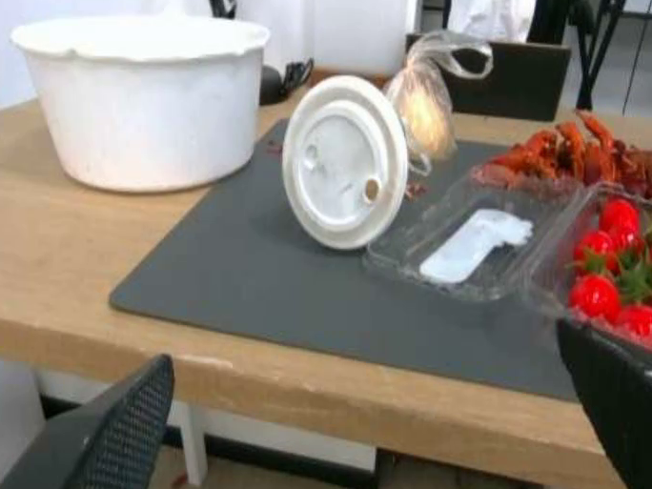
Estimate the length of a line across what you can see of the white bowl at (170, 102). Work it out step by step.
True span ≈ 18.8 cm
Endpoints: (41, 105), (259, 101)
Apparent span = √((259 - 41)² + (105 - 101)²) = 218 px
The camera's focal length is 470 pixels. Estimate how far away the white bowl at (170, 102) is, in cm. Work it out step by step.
Depth = focal length × true span / apparent span = 470 × 18.8 / 218 = 40.5 cm
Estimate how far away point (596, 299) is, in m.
0.260
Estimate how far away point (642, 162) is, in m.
0.446
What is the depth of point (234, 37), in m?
0.517
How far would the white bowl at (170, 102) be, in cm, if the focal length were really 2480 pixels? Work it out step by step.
Depth = focal length × true span / apparent span = 2480 × 18.8 / 218 = 213.9 cm
